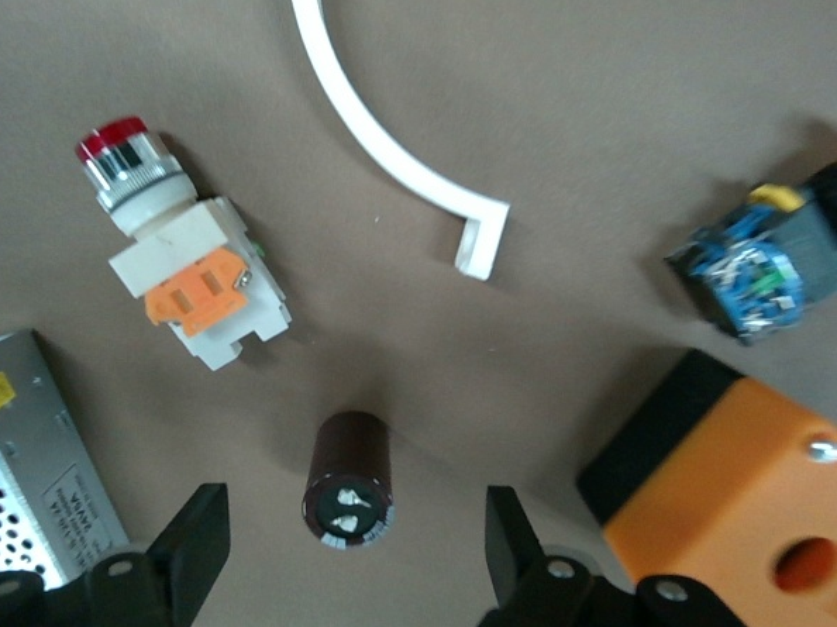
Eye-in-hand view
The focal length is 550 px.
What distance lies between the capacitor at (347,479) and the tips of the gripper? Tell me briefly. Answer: Measured at the fingertips, my distance to the capacitor at (347,479) is 0.015m.
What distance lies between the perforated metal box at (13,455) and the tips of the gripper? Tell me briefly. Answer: Measured at the fingertips, my distance to the perforated metal box at (13,455) is 0.117m.
